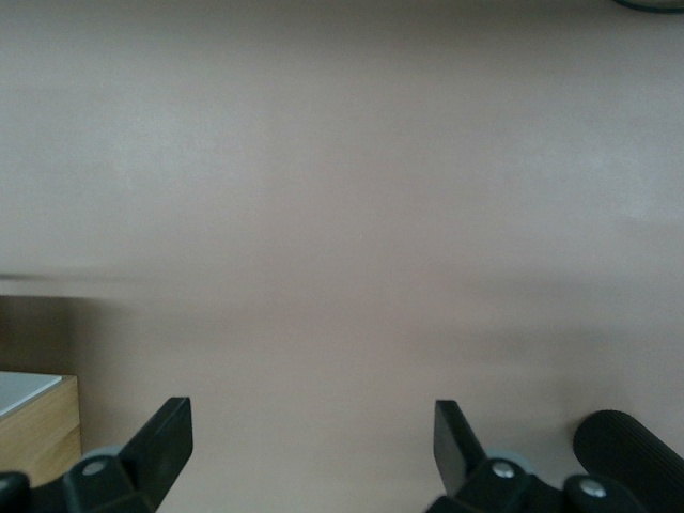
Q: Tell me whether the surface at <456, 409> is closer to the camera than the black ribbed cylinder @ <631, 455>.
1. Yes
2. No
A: 1
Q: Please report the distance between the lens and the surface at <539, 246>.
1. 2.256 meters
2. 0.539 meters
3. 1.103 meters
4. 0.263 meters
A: 2
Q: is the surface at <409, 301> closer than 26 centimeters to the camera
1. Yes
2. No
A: 2
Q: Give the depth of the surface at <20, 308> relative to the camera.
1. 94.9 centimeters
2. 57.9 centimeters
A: 2
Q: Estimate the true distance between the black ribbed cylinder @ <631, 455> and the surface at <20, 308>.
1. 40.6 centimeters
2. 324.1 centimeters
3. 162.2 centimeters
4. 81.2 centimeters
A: 4
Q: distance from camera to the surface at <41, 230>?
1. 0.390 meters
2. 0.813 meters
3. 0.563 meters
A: 3
